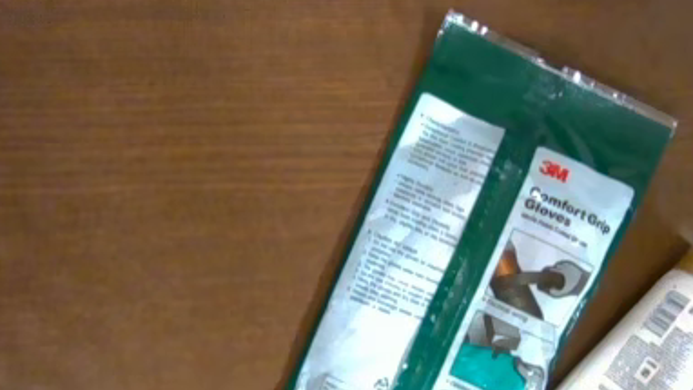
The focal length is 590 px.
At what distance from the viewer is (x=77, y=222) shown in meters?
0.318

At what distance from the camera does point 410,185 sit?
316 mm

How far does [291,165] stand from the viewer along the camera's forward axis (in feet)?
1.064

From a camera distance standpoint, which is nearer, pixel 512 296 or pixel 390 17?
pixel 512 296

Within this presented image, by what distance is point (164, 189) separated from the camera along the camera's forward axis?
0.321 meters

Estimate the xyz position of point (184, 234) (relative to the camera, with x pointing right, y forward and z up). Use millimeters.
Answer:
(-85, 321, -22)

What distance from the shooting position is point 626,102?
12.44 inches

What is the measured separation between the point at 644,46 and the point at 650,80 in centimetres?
2.0

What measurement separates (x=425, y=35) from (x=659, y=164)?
0.159 m

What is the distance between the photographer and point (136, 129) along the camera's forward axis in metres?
0.321

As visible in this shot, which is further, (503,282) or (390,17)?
(390,17)

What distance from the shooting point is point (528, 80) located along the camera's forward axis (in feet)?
1.041

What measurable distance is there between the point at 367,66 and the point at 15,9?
0.586 feet

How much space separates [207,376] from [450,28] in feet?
0.754

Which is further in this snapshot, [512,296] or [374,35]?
[374,35]

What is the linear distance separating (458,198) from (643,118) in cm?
11.4

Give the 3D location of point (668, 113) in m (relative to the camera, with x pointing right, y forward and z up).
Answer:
(0.193, 0.338, 0.049)

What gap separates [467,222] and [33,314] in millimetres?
231

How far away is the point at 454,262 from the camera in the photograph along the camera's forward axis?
310 millimetres

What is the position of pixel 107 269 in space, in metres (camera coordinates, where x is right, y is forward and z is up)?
(-0.123, 0.319, -0.039)

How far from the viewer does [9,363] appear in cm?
31.5
